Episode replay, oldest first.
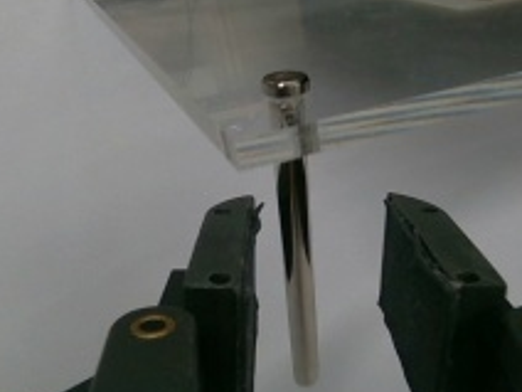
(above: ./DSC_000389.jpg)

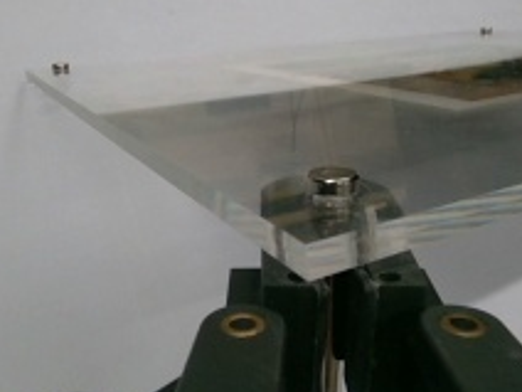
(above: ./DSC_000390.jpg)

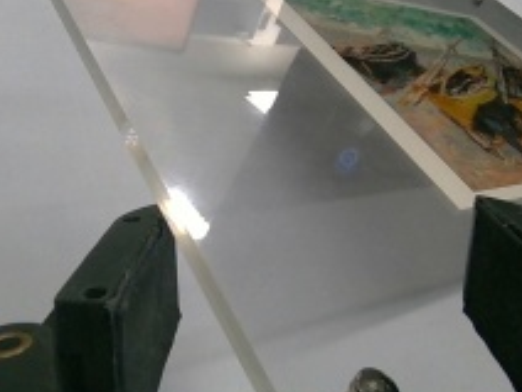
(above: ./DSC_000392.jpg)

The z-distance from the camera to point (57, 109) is seventeen centimetres.
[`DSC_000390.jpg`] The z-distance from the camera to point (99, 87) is twenty-six centimetres.
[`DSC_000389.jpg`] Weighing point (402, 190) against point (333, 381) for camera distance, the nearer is point (333, 381).
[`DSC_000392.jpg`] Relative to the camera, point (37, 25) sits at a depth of eighteen centimetres.
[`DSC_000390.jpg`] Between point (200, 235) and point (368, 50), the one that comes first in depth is point (200, 235).
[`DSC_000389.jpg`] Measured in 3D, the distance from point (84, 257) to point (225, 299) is eleven centimetres.
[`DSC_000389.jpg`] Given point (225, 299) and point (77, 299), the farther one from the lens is point (77, 299).
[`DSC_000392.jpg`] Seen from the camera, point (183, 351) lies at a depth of fourteen centimetres.
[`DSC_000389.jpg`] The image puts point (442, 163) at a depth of twenty centimetres.
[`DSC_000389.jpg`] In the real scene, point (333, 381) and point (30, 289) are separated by nine centimetres, point to point.
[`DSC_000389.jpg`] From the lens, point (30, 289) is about fifteen centimetres away.
